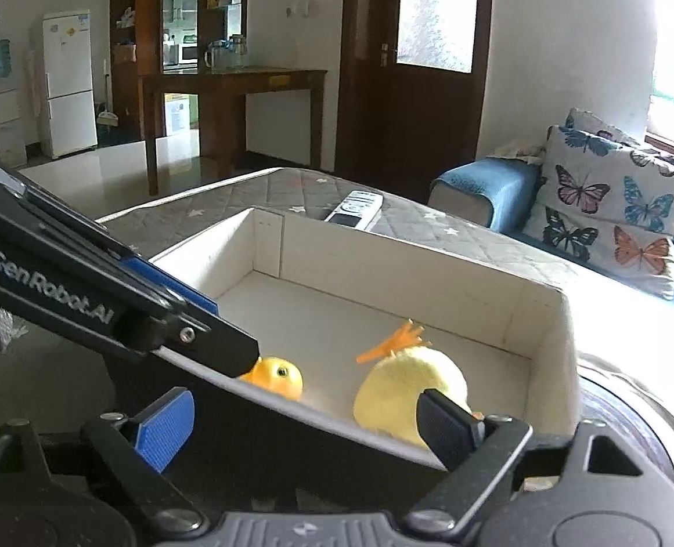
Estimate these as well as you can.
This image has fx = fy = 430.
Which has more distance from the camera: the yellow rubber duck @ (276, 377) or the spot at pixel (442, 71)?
It would be the spot at pixel (442, 71).
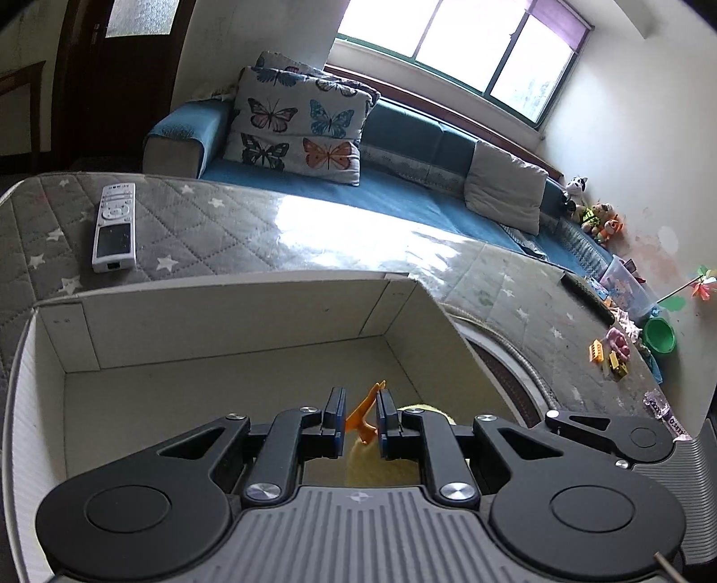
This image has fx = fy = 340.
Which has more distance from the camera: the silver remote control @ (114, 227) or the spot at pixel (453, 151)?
It would be the spot at pixel (453, 151).
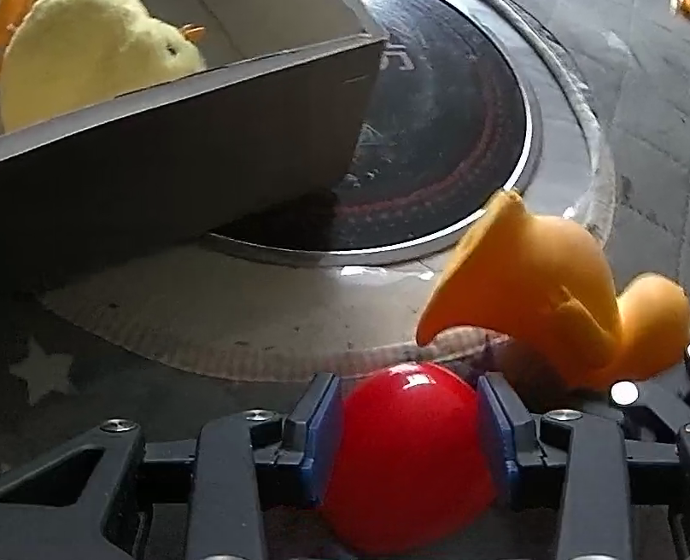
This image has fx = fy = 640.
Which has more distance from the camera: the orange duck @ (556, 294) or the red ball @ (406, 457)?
It would be the orange duck.
